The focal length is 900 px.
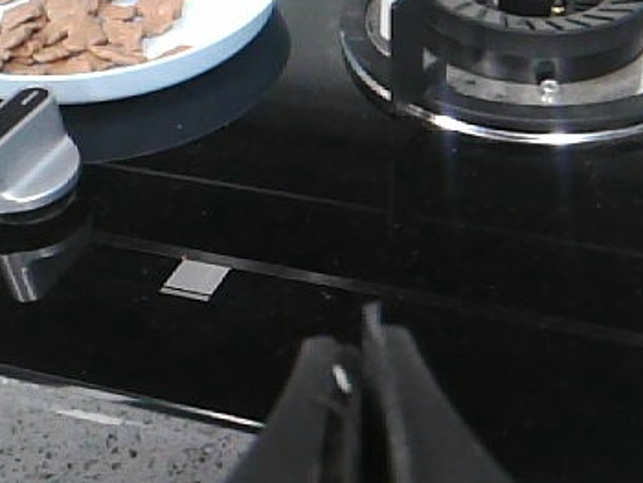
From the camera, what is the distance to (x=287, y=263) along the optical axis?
319 mm

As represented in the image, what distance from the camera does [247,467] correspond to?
3.32 inches

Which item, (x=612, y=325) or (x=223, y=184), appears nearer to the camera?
(x=612, y=325)

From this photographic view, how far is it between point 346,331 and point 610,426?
0.08 m

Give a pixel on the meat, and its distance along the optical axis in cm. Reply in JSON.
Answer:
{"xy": [57, 17], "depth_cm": 42.0}

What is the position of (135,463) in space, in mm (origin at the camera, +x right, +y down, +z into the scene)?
(-54, 63, 270)

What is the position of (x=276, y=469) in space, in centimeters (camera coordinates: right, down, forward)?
(-0.4, 2.0, 8.4)

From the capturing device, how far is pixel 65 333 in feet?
0.98

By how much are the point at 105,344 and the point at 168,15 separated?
0.645ft

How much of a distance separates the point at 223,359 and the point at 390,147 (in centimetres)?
12.0

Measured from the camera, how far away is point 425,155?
35.9cm

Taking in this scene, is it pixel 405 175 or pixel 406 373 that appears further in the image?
pixel 405 175

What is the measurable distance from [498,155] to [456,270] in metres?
0.07

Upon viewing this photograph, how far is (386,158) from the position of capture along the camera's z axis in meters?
0.36

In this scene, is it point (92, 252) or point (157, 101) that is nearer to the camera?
point (92, 252)

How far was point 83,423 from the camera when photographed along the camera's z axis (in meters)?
0.28

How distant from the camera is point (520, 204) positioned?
33.6 cm

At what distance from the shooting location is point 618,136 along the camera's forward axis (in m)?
0.36

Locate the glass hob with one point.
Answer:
(313,215)
